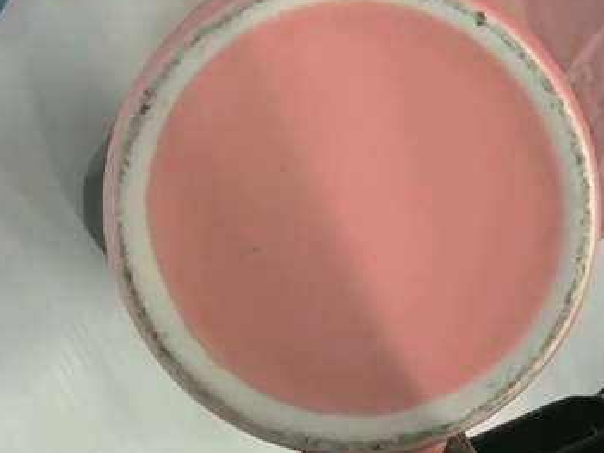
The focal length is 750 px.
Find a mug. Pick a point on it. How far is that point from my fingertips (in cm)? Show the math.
Where the fingertips would meet: pixel (392, 433), depth: about 14.9 cm
Mug: pixel (350, 202), depth: about 8.7 cm
Forward = object depth - fingertip depth = 8.7 - 14.9 = -6.2 cm
Right of the fingertips: about -0.4 cm
Down from the fingertips: about -3.5 cm
Distance = sqrt(forward^2 + right^2 + down^2) = sqrt((-6.2)^2 + (-0.4)^2 + (-3.5)^2) = 7.1 cm
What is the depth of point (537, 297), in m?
0.092
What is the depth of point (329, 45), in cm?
8.3
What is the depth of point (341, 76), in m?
0.084
